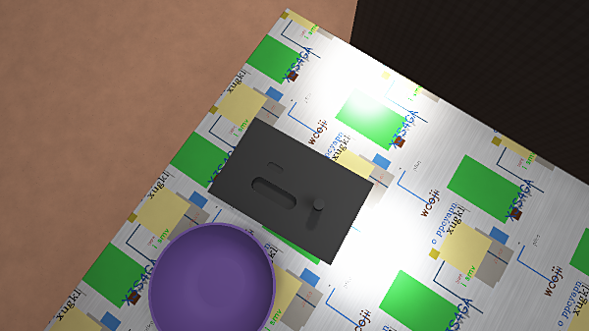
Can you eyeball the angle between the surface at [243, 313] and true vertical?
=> approx. 49 degrees
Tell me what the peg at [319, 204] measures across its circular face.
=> approx. 12 mm
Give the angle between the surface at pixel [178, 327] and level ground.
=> approx. 60 degrees
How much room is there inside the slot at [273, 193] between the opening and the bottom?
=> approx. 12 mm
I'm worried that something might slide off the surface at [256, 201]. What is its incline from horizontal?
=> approx. 0 degrees
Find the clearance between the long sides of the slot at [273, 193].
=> approx. 19 mm
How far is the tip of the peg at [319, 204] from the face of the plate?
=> approx. 47 mm
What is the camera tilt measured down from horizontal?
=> approx. 80 degrees
